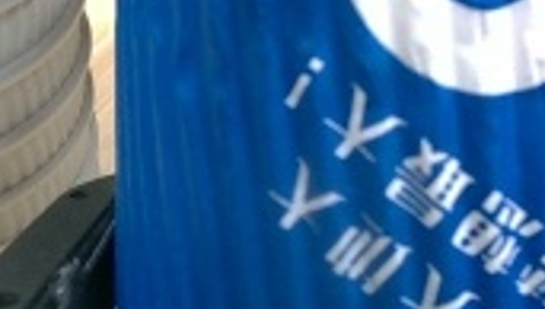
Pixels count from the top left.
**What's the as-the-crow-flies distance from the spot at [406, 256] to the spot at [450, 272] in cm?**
0.4 cm.

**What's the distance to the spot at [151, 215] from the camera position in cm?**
5.9 cm.

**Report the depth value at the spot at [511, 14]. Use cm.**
4.7 cm.

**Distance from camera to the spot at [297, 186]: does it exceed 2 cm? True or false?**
True.

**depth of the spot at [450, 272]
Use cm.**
5.2 cm.

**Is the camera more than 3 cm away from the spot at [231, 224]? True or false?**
True.

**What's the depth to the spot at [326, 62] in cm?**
4.9 cm.

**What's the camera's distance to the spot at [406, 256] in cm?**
5.2 cm.

